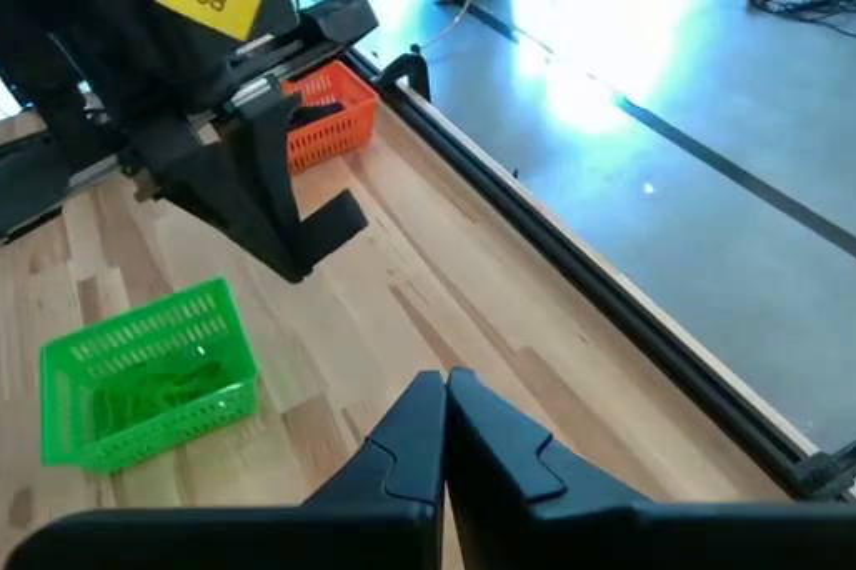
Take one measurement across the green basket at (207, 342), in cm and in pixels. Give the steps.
Physical size ≈ 11.6 cm
Edge pixels: (114, 316), (164, 449)
Apparent size = sqrt((164 - 114)^2 + (449 - 316)^2) = 142 px
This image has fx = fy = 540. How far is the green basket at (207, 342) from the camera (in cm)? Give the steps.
Distance = focal length * physical size / apparent size = 540 * 11.6 / 142 = 44.1 cm
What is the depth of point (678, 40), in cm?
237.1
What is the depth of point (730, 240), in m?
1.61
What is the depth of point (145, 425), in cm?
37.2
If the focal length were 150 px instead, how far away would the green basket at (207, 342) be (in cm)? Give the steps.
Distance = focal length * physical size / apparent size = 150 * 11.6 / 142 = 12.3 cm
